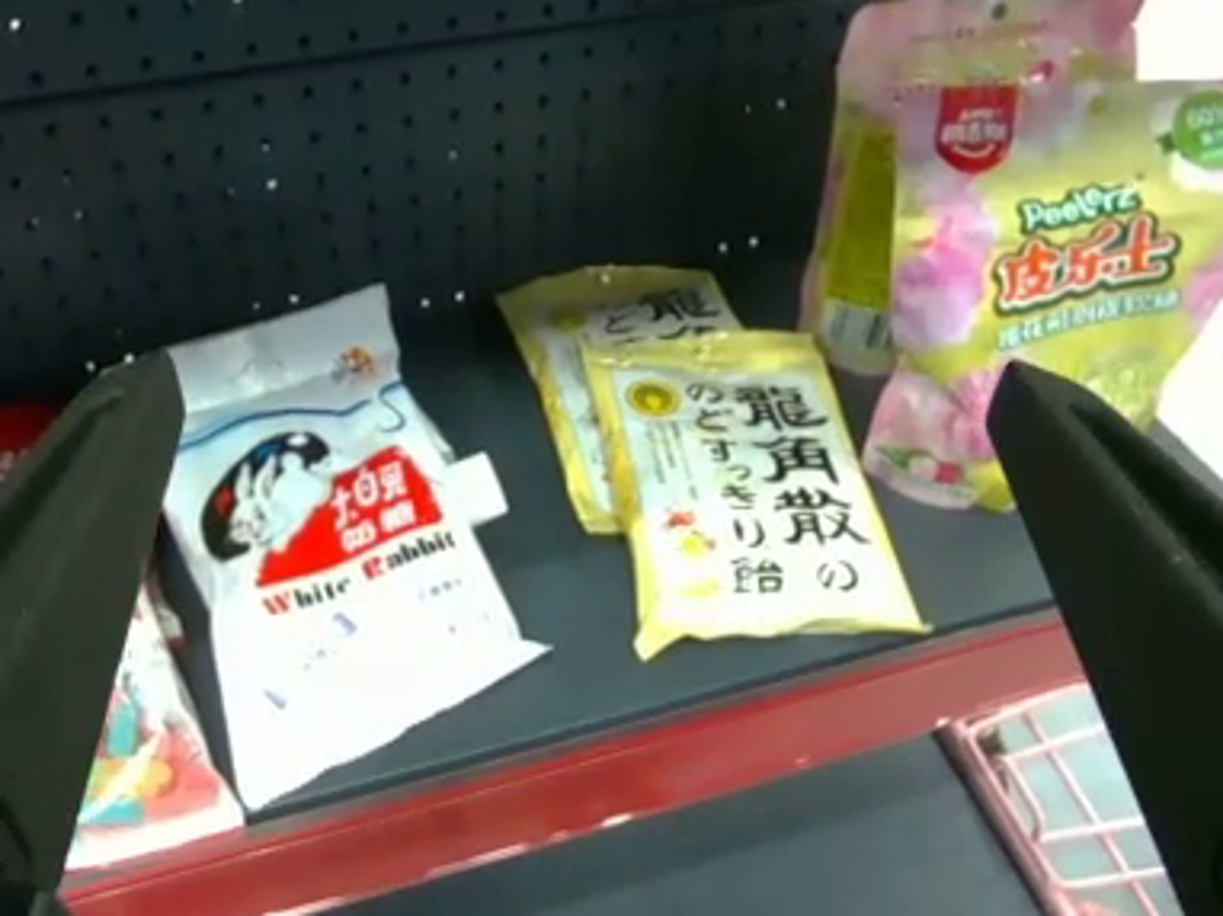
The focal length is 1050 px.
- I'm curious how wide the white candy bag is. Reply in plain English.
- The white candy bag has a width of 4.7in.
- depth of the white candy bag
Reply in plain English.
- The camera is separated from the white candy bag by 17.9in.
